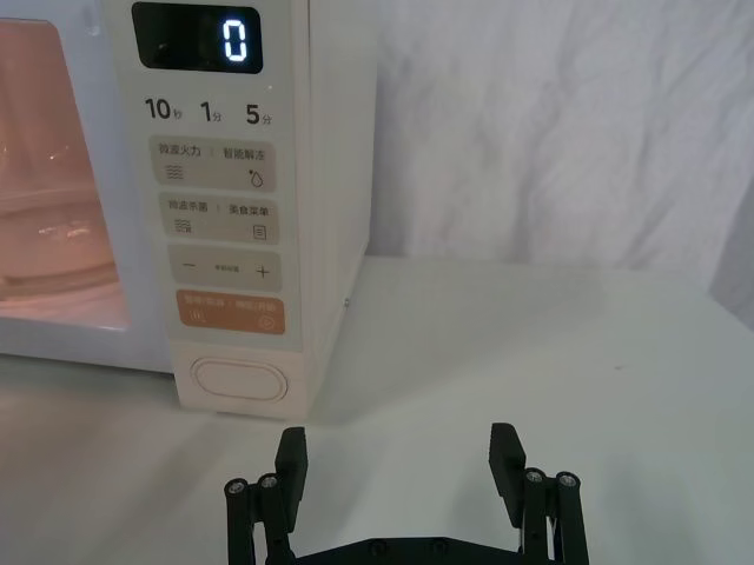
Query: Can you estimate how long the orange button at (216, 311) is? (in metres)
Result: 0.058 metres
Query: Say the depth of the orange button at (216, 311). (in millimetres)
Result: 246 millimetres
